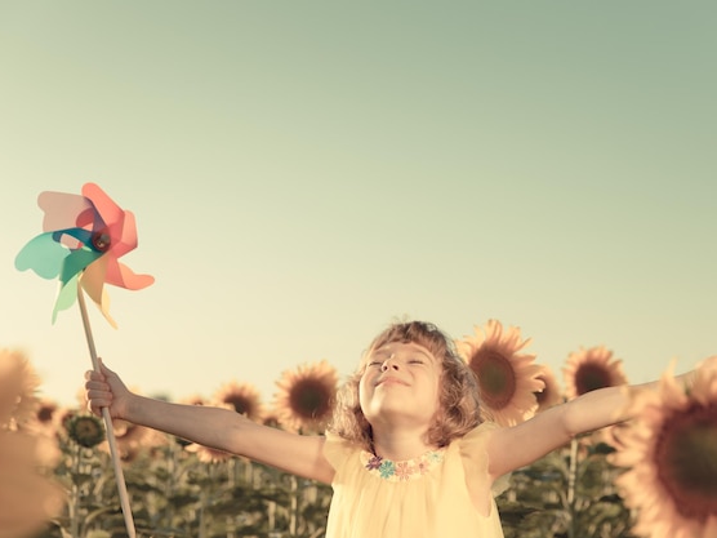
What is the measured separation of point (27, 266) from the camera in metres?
3.27

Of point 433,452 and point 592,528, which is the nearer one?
point 433,452

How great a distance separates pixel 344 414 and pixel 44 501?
128 inches

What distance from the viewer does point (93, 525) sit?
8960 mm

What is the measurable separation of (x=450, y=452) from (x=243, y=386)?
6.93 meters

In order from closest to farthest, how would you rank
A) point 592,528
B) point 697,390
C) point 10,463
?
point 10,463 → point 697,390 → point 592,528

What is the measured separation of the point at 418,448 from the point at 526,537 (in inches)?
193

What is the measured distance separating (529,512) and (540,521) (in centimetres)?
127

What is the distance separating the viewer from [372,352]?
359cm

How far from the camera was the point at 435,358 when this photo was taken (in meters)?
3.59

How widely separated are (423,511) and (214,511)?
541cm

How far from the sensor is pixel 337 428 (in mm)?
3693

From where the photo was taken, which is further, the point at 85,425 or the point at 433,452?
the point at 85,425

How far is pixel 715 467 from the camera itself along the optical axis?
181cm

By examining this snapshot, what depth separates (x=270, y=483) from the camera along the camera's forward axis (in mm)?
11173

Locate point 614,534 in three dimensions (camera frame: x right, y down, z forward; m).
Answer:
(2.14, 2.22, 7.53)

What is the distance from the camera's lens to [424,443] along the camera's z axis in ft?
11.2

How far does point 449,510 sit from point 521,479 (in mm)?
6998

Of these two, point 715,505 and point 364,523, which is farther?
point 364,523

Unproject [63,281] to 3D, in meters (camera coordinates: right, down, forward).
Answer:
(-1.08, 0.05, 3.34)

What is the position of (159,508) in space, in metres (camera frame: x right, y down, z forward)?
(-2.06, 2.48, 9.40)

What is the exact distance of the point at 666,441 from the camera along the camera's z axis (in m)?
1.86

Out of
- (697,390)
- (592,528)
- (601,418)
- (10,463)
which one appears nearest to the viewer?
(10,463)
